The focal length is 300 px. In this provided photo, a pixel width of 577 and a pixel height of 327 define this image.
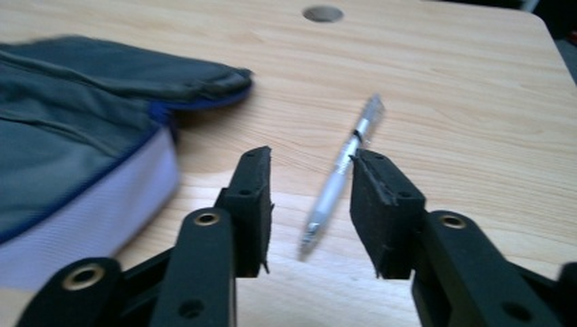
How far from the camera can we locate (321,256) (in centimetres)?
16.0

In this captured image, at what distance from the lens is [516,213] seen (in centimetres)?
17.6

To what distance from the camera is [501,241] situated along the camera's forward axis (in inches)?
6.47

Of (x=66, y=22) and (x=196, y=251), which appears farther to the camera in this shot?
(x=66, y=22)

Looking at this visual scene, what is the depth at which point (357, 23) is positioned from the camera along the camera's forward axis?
0.344 meters

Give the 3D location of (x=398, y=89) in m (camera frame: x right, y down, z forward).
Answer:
(0.096, -0.065, 0.259)

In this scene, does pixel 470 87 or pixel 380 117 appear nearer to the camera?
pixel 380 117

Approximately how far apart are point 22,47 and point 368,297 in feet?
1.107

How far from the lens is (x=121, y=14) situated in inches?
14.38

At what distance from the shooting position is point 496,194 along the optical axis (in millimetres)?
185

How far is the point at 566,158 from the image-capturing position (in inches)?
8.05

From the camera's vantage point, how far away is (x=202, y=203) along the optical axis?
0.183 metres

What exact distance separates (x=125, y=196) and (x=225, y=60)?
0.613 ft

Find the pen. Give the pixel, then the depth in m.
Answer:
(340, 181), 0.185 m

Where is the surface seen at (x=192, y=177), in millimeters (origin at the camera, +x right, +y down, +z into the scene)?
(-63, 10, 196)

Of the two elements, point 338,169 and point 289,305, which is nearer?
point 289,305

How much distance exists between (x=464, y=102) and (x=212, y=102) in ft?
0.668
